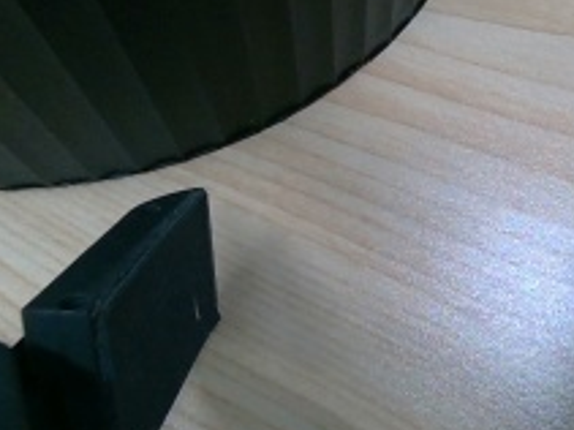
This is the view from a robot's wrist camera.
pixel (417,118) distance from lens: 117 mm
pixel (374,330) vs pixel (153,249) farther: pixel (374,330)
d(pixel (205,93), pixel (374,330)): 49 mm
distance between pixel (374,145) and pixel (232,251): 34 mm
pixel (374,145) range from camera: 115 mm
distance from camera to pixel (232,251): 109 mm
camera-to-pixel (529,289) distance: 99 mm
